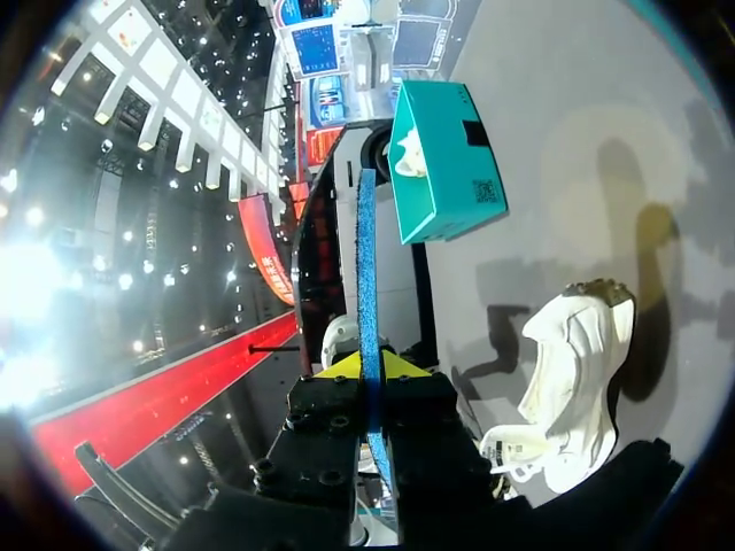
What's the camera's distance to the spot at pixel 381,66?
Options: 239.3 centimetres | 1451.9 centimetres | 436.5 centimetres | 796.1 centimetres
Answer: 436.5 centimetres
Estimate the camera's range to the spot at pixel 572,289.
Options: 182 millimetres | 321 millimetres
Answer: 182 millimetres
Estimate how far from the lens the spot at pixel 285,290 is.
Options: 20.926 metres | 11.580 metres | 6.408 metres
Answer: 6.408 metres
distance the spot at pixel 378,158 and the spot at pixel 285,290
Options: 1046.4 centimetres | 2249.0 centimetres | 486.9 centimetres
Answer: 486.9 centimetres
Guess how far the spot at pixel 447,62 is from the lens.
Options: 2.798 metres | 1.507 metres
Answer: 2.798 metres
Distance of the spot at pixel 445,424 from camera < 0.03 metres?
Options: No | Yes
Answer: No
